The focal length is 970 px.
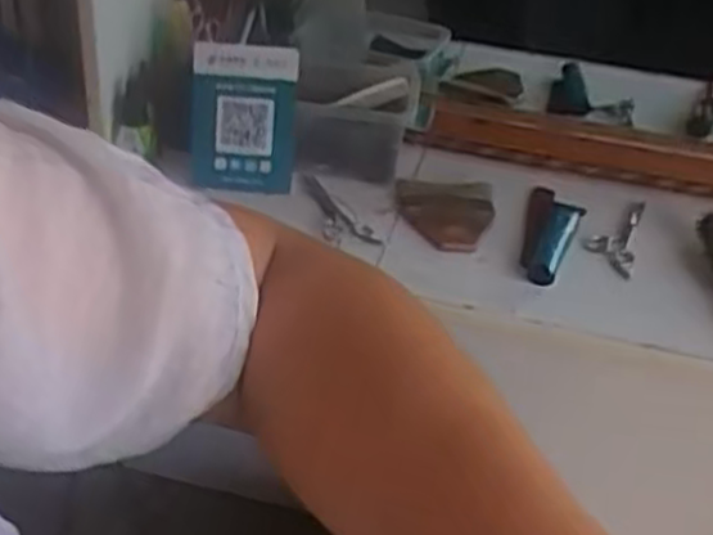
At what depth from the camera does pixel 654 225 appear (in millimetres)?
1164

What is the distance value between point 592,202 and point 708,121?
0.28 metres

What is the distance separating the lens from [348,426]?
0.30 metres

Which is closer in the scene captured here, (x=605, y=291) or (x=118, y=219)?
(x=118, y=219)

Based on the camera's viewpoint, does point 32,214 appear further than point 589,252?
No

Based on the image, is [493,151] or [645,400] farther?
[493,151]

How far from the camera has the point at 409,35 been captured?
55.04 inches

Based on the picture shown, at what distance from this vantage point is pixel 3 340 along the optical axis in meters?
0.24

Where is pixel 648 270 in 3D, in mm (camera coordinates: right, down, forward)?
(326, 4, 1091)

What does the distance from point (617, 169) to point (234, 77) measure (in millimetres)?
487

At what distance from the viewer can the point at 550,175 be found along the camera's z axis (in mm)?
1224

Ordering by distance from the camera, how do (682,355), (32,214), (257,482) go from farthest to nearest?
(257,482)
(682,355)
(32,214)

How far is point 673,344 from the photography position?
98.3cm

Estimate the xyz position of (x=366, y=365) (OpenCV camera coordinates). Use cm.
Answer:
(0.3, 3.1, 30.4)

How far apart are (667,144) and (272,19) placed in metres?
0.54

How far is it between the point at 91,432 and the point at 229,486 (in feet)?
4.52

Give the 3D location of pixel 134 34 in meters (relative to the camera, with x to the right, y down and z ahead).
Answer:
(-0.273, -0.286, 1.180)

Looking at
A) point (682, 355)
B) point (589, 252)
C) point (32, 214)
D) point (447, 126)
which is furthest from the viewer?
point (447, 126)

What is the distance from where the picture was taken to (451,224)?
107.2cm

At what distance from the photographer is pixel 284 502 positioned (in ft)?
5.28

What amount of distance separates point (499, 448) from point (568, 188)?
3.211 feet

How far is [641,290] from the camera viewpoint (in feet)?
3.49

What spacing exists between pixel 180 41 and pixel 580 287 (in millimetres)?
546
